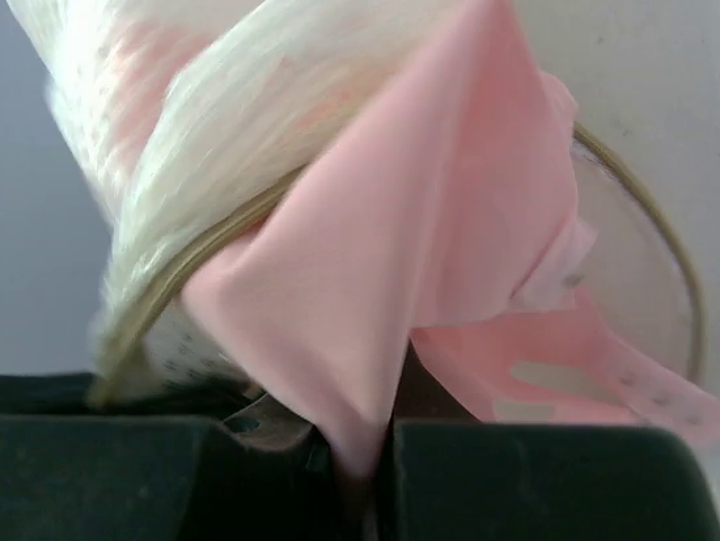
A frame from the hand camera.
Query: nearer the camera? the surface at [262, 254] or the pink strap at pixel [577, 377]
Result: surface at [262, 254]
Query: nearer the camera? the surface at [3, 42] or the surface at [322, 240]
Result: surface at [322, 240]
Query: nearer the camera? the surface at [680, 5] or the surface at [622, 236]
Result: surface at [680, 5]
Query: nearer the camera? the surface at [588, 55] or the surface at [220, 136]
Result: surface at [220, 136]
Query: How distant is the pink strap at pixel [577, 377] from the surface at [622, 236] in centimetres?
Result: 5.2
